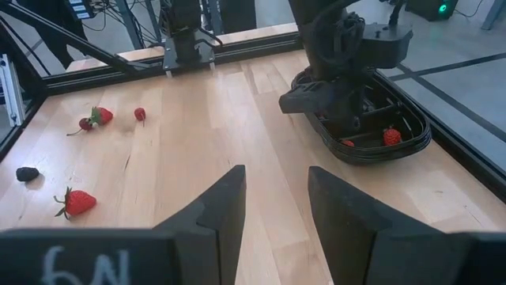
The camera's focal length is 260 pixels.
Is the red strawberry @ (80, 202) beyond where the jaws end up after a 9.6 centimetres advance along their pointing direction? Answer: Yes.
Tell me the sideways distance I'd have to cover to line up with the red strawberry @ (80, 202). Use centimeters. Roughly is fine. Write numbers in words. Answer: Twenty-five centimetres left.
